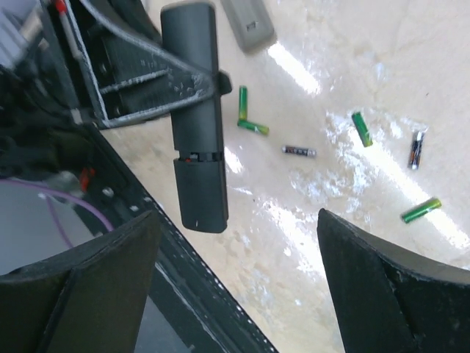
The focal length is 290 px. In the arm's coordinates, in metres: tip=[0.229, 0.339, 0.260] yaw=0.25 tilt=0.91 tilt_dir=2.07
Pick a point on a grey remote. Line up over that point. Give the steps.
Grey remote: pixel (248, 16)
Spot straight below the gripper: (297, 194)
Offset right in the picture: about -0.055 m
Offset up in the picture: about 0.225 m
Picture right, in the arm's axes = (cos(yaw), sin(yaw)) = (cos(0.25), sin(0.25)) = (0.969, 0.247)
Picture up, in the arm's axes = (-sin(yaw), cos(yaw)) = (-0.247, 0.969)
Move = offset right * picture right + offset up * picture up = -0.055 * (0.969, 0.247) + 0.225 * (-0.247, 0.969) = (-0.109, 0.204) m
Target = tip + move = (0.229, 0.339) + (-0.109, 0.204) = (0.120, 0.543) m
Distance to move = sqrt((-0.109)^2 + 0.204^2) = 0.231 m
Lined up already (within 0.02 m)? 0.231 >= 0.02, so no
